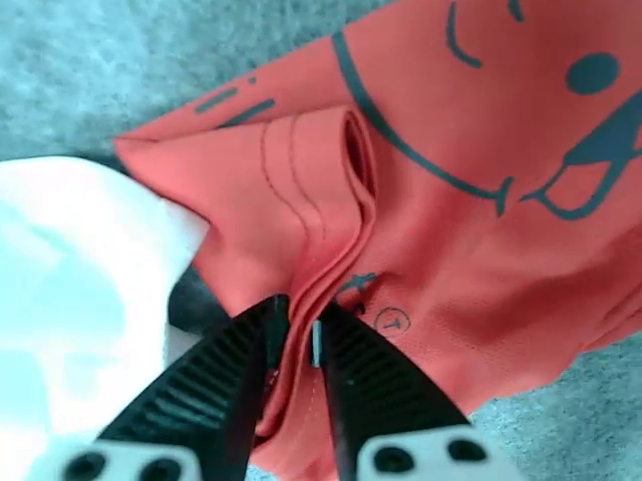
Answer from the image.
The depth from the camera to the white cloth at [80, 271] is 11.4 centimeters.
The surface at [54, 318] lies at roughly 11.4 centimeters from the camera.
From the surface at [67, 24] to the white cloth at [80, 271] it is 5.7 centimeters.
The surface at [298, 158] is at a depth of 10.6 centimeters.
